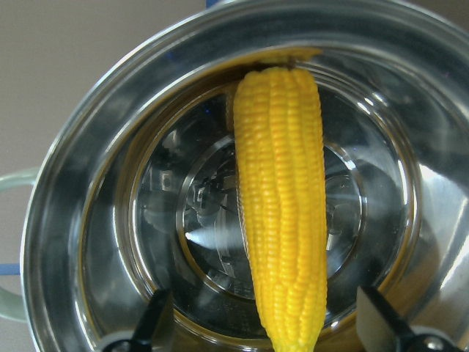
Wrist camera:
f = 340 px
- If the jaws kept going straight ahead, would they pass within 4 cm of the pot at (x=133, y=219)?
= no
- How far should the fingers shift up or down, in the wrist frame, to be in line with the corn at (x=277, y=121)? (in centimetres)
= 8.4 up
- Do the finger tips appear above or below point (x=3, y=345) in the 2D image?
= above
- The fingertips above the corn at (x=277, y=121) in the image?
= no
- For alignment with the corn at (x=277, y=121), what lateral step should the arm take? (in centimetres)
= 0.8 right
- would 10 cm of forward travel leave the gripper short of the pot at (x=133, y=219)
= no
